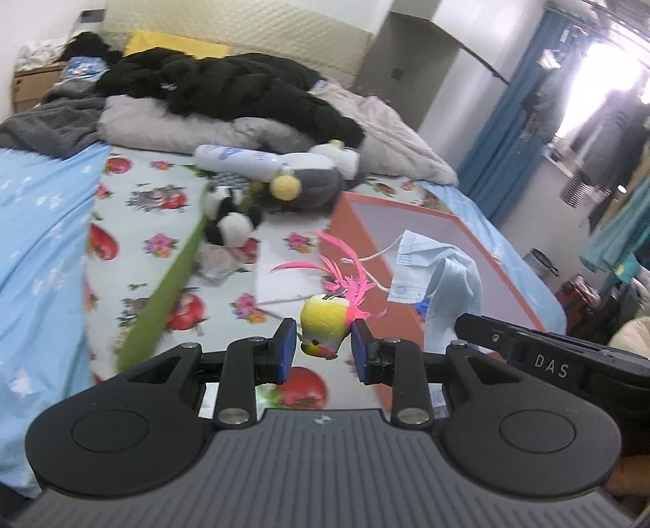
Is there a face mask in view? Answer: Yes, a light blue face mask is hanging over the edge of the box.
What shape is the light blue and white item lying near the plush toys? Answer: A long cylinder
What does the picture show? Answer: A black gripper holds a small yellow and pink object in front of a messy bed with plush toys, an open box and a face mask, with clothes hanging by a window.
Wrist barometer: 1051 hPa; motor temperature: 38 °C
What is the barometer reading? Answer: 1051 hPa
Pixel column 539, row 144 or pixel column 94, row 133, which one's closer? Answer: pixel column 94, row 133
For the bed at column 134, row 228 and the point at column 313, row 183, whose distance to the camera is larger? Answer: point at column 313, row 183
